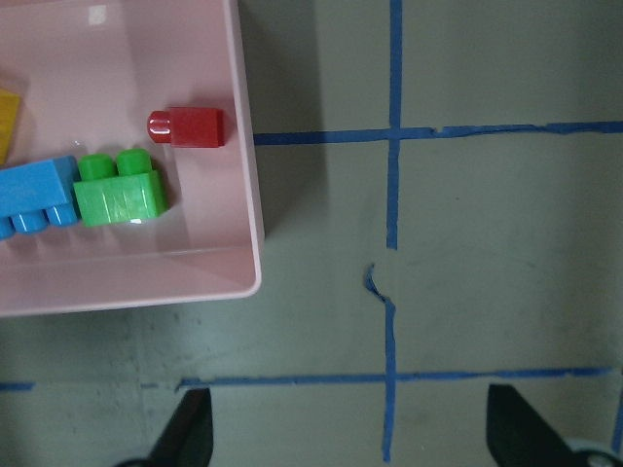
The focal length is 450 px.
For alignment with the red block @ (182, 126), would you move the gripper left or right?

left

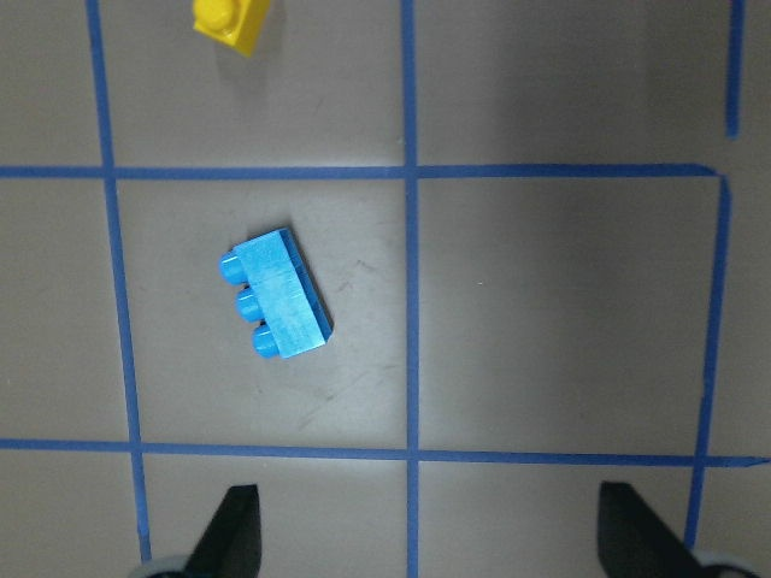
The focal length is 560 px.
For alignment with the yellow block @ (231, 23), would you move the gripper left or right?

left

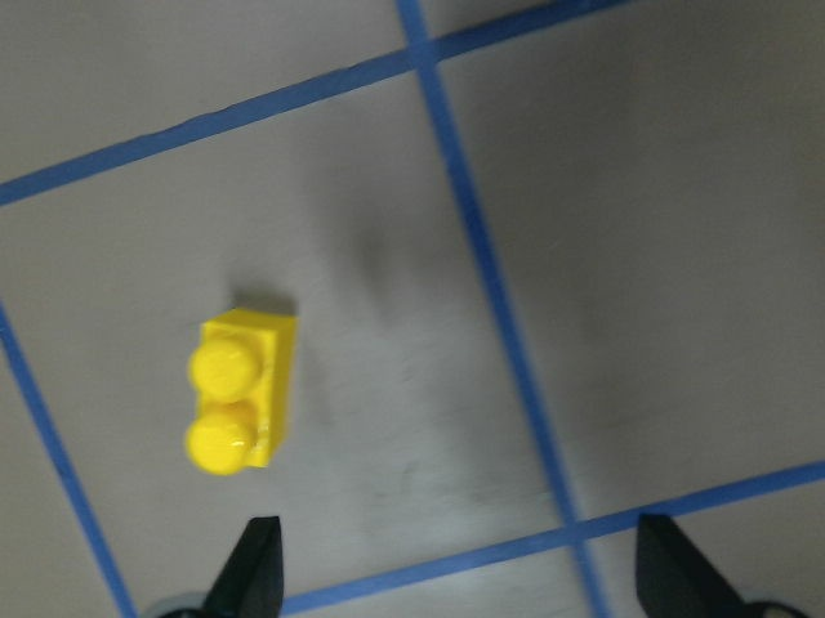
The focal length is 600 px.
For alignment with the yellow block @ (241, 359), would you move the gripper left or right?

left

